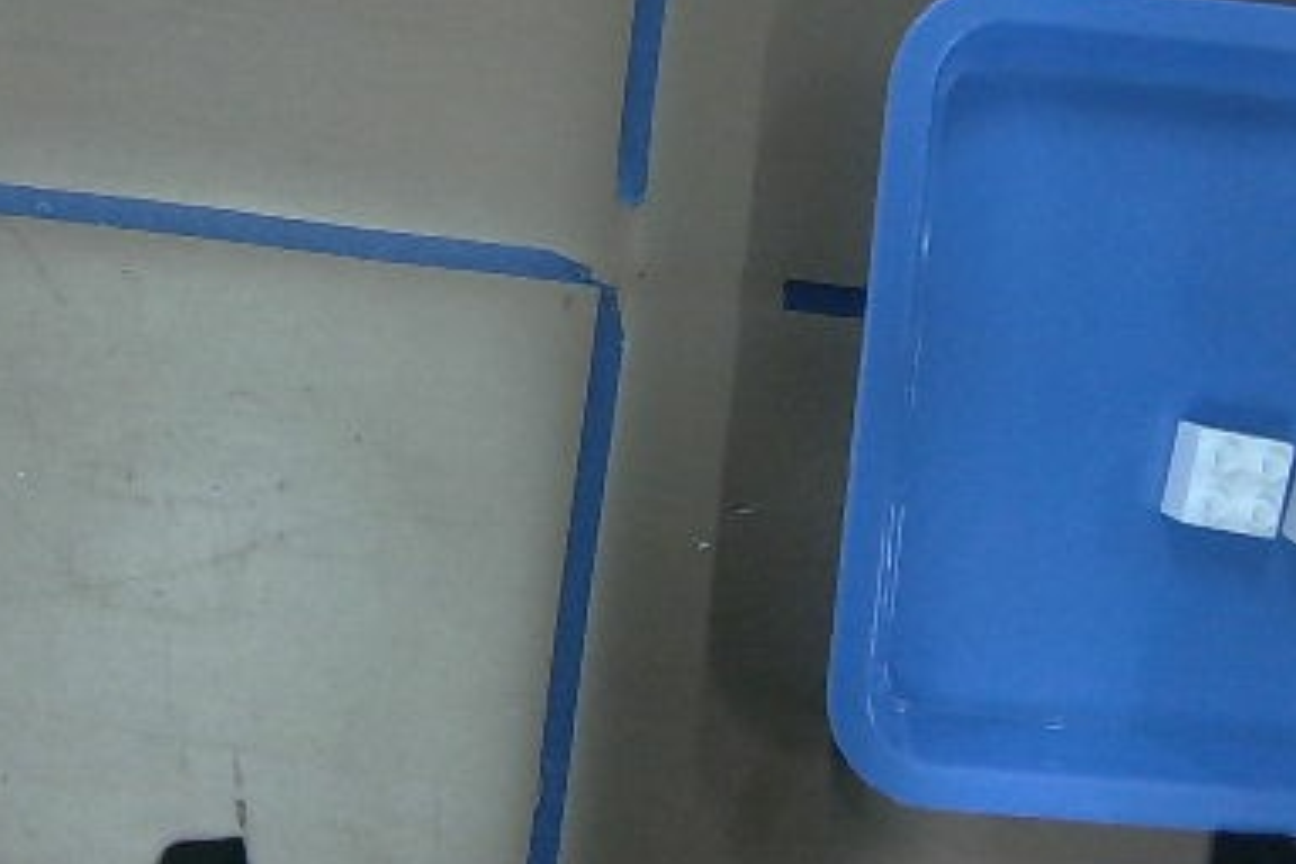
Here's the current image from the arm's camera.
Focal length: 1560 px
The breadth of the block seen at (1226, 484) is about 4 cm.
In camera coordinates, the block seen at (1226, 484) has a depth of 51 cm.
